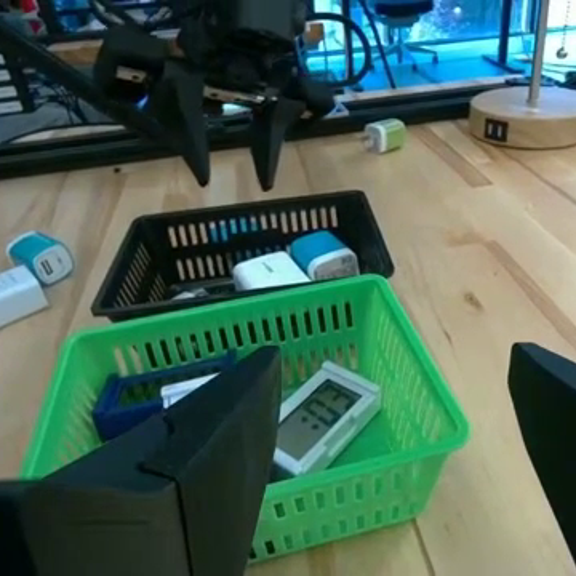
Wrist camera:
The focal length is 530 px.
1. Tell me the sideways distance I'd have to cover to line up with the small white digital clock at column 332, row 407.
0.023 meters to the left, roughly.
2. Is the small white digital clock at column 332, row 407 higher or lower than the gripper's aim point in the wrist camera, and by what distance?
Moving 0.086 meters down aligns it.
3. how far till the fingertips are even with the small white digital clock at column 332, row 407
Around 0.116 meters to go.
